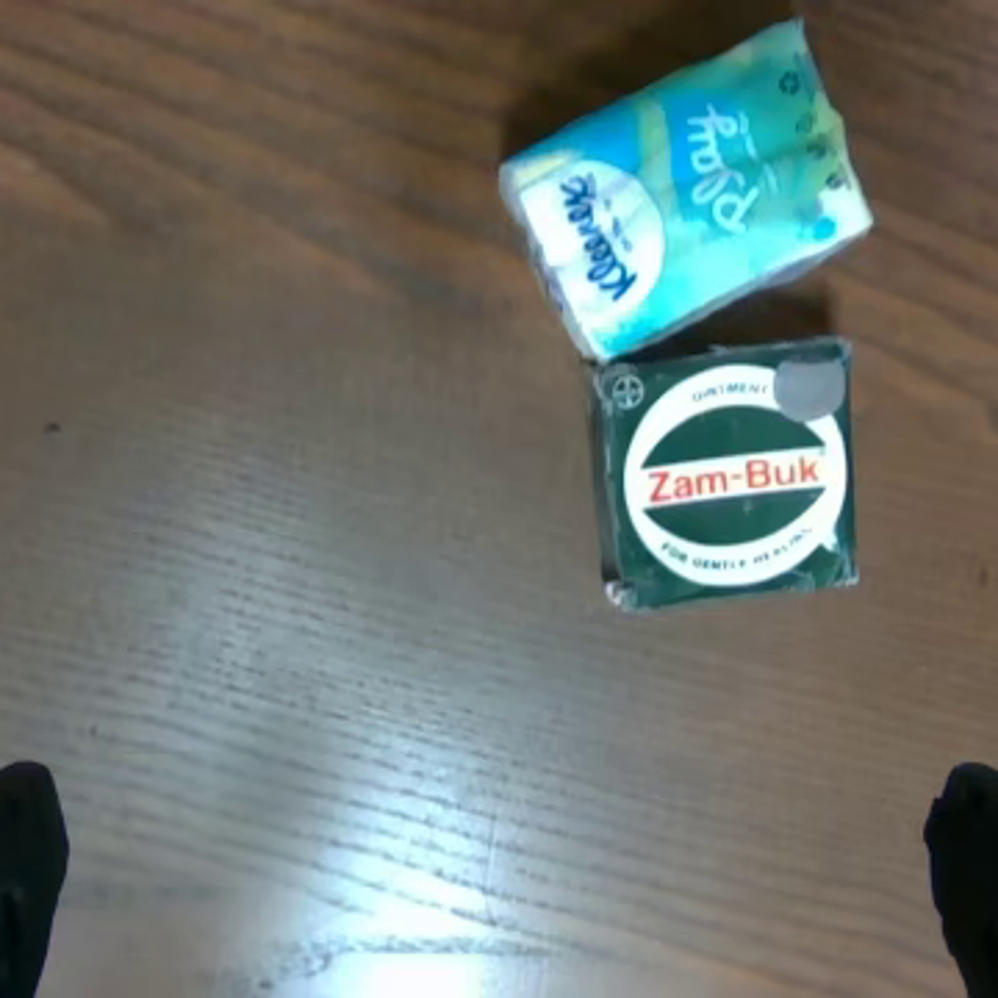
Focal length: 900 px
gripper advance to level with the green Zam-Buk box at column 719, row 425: 137 mm
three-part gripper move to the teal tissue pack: Right: 45 mm, then up: 44 mm, then forward: 141 mm
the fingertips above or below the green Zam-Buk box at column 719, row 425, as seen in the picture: Below
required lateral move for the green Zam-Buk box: Right
